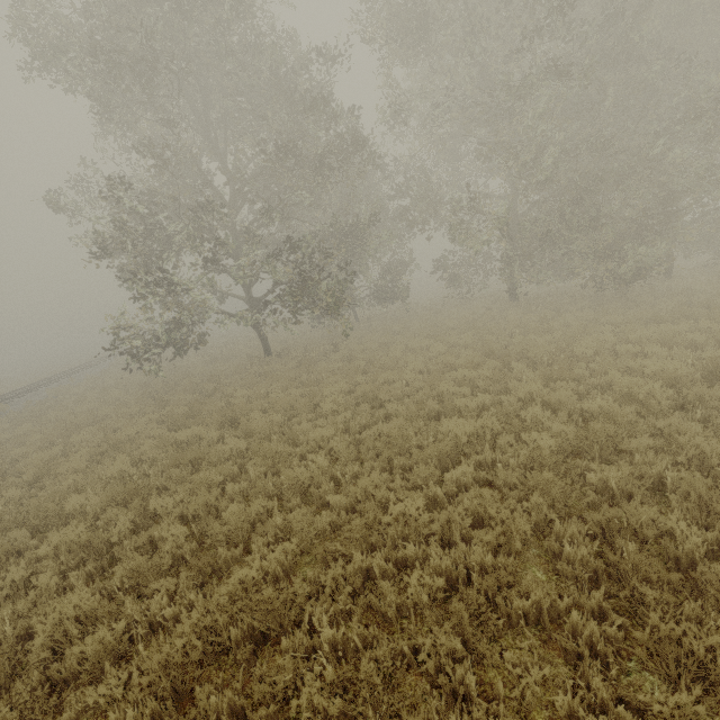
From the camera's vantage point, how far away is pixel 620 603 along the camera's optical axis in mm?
3461

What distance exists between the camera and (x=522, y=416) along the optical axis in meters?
6.99

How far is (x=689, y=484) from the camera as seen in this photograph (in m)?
4.37

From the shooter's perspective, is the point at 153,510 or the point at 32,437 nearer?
the point at 153,510

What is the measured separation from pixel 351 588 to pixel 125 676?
7.99 ft

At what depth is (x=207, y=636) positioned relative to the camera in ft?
13.3

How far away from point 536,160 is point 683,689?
16780 millimetres

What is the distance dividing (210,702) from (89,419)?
13.8 meters

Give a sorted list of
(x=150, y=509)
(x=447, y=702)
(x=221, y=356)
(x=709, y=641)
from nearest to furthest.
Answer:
(x=709, y=641) < (x=447, y=702) < (x=150, y=509) < (x=221, y=356)

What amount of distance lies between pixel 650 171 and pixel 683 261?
13.5 metres

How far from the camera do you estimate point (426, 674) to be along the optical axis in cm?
336

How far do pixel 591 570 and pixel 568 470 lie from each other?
1738mm

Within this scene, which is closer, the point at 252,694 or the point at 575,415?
the point at 252,694

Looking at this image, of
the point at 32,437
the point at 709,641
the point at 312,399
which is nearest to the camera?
the point at 709,641

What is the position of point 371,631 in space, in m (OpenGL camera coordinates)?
(0.12, -2.76, -3.66)

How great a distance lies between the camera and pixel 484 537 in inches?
169

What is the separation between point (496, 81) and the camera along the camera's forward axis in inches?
500

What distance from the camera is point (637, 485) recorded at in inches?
189

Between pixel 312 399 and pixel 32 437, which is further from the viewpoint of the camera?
pixel 32 437

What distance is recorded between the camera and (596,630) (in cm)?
316

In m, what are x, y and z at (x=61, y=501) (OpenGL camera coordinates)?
(-6.43, -3.04, -7.75)

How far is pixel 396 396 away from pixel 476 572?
6.15 m

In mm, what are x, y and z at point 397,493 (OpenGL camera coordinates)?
(608, -2150, -5805)
